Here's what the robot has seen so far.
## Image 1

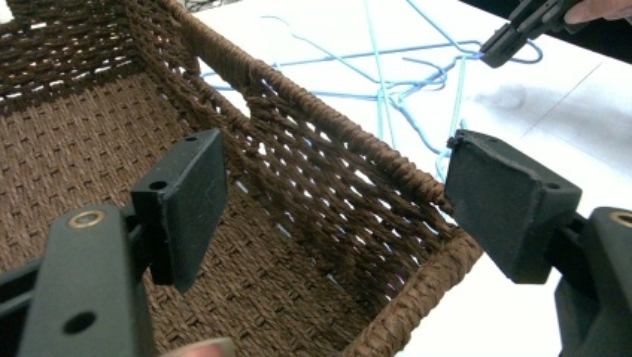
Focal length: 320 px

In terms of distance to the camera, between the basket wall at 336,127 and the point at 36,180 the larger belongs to the point at 36,180.
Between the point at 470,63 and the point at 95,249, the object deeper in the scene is the point at 470,63.
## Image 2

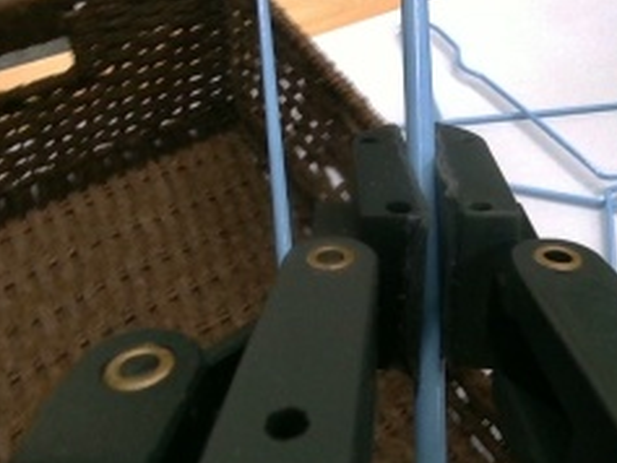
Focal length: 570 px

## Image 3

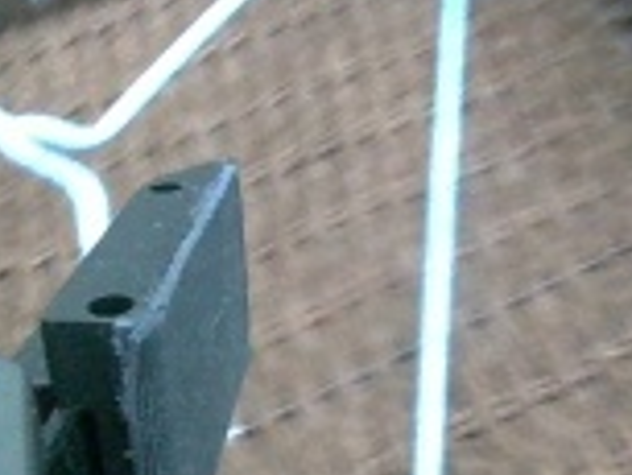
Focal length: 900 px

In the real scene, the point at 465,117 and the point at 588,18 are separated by 0.061 meters, point to point.
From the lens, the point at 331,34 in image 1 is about 0.455 meters away.
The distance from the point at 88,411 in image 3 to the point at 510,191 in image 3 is 0.204 meters.
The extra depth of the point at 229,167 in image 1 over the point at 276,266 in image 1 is 0.055 meters.
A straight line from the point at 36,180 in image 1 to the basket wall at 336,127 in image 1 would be 0.250 meters long.
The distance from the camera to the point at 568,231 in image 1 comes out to 0.073 meters.
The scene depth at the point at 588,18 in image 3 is 0.302 meters.
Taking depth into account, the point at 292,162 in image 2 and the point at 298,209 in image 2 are 0.032 meters apart.
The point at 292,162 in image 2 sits 0.333 meters from the camera.
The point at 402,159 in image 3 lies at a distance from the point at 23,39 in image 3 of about 0.135 meters.
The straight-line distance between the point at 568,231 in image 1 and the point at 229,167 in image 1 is 0.240 meters.
